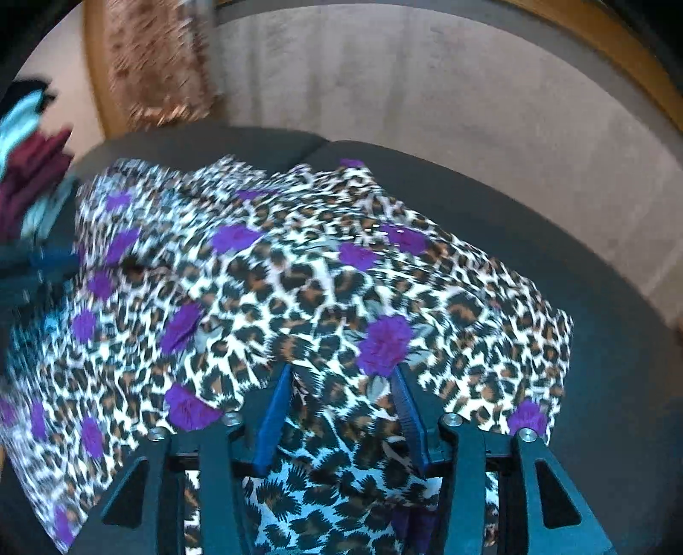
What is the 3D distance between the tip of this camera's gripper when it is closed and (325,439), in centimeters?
3.8

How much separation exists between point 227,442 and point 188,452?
1.5 centimetres

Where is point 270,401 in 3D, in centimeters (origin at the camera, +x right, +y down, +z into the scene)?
(-2.6, 3.9, 8.8)

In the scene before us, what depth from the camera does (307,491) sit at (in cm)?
10.0

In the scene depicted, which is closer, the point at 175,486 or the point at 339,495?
the point at 175,486

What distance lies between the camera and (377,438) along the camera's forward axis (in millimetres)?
115

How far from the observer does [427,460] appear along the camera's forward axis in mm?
63

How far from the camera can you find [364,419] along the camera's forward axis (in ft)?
0.39

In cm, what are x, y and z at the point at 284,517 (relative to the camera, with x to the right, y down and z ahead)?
(-2.8, 10.6, 9.0)

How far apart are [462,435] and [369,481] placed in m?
0.07

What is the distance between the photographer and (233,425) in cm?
7.2

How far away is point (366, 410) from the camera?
0.396 ft

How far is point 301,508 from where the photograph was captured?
0.09 m

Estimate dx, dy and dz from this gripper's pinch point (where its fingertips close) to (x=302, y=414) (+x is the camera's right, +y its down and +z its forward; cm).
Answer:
(-2.1, 2.3, -0.8)

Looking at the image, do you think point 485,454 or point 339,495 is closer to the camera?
point 485,454

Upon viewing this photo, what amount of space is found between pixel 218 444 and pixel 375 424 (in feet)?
0.26

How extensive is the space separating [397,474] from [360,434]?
0.094 ft

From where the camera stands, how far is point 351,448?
0.11 meters

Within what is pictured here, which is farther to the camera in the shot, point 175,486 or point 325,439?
point 325,439

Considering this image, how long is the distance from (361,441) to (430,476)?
0.183 feet

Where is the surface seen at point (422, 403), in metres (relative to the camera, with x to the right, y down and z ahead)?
(0.029, 0.039, 0.086)

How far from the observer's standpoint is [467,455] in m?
0.06

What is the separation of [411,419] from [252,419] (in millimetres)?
54

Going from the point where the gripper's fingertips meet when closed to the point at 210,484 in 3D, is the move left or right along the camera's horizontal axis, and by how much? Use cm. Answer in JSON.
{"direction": "left", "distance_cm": 3.4}
